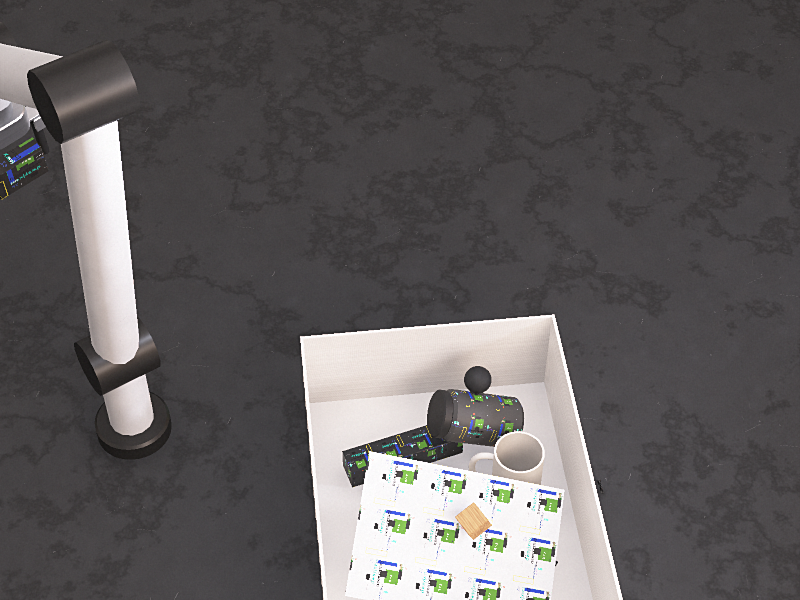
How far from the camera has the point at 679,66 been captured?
2958 millimetres

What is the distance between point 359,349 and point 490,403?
0.734 feet

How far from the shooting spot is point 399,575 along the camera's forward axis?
2.092m

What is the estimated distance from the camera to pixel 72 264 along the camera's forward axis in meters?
2.605

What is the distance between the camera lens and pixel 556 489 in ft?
7.125

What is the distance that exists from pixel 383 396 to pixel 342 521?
24.7cm

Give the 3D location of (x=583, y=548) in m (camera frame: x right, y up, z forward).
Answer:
(0.276, -0.373, 2.207)

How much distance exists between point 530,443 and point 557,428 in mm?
116

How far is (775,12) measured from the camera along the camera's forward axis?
3.071 metres

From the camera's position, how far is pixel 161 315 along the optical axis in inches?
99.52

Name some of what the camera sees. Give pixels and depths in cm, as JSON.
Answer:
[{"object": "jar", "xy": [473, 417], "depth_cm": 224.5}]

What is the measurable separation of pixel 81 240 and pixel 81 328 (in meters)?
0.614

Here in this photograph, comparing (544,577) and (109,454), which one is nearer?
(544,577)

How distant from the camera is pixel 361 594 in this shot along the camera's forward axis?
2074 millimetres

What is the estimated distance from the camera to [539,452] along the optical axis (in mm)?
2229

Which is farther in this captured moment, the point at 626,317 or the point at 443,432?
the point at 626,317

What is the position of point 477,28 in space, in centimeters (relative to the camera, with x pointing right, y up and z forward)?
(16.0, 56.1, 303.5)

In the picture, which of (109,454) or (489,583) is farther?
(109,454)
